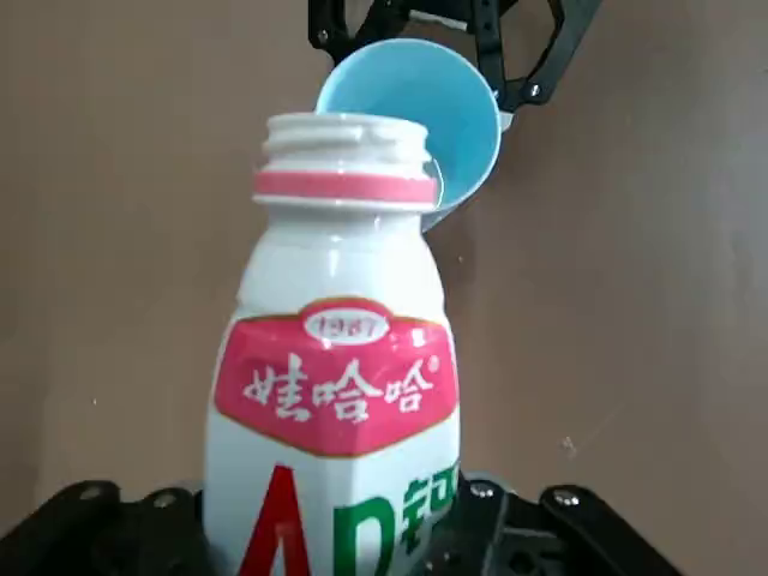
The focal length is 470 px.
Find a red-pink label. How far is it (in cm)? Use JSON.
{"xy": [340, 378], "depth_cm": 8.5}
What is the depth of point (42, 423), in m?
0.246
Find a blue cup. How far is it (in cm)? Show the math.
Position in the image: (409, 78)
Opposite edges: (360, 50), (482, 184)
Apparent size = sqrt((482 - 360)**2 + (184 - 50)**2) = 181 px
True size ~ 7.7 cm
Distance = focal length * true size / apparent size = 470 * 7.7 / 181 = 20.0 cm
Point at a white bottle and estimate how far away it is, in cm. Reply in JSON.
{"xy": [331, 444], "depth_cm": 8.4}
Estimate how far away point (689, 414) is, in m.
0.264
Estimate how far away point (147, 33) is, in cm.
27.8
